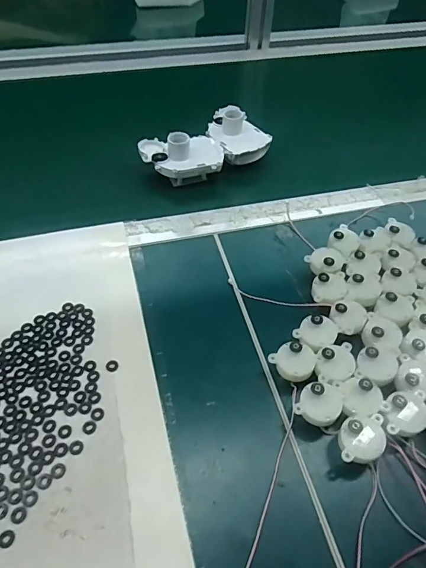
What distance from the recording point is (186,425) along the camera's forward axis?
33.0 centimetres

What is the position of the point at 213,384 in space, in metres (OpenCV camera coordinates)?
(0.001, 0.087, 0.352)

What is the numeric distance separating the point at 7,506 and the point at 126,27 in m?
1.185

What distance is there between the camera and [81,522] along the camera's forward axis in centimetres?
28.3

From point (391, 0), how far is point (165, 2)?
0.594 metres

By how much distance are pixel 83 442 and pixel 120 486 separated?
0.046 metres

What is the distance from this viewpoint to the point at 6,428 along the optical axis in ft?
1.056

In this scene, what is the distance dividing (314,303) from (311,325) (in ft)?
0.097

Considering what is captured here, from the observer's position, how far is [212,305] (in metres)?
0.406

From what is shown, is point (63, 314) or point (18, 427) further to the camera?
point (63, 314)

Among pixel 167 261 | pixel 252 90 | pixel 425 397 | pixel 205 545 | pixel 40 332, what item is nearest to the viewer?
pixel 205 545

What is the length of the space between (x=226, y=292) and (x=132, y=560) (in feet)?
0.780

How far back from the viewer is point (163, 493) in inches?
11.69

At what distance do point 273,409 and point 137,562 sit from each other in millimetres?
145

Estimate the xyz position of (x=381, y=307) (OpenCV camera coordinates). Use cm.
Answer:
(15.6, 2.2, 37.5)

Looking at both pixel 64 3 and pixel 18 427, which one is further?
pixel 64 3

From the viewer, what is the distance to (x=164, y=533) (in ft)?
0.921

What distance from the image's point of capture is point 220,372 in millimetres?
360

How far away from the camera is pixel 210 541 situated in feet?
0.918

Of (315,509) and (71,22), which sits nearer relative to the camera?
(315,509)

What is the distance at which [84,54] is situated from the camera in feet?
2.562

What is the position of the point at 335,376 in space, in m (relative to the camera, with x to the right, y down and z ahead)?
(0.100, 0.076, 0.333)

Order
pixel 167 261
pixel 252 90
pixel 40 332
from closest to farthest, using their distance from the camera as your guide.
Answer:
1. pixel 40 332
2. pixel 167 261
3. pixel 252 90
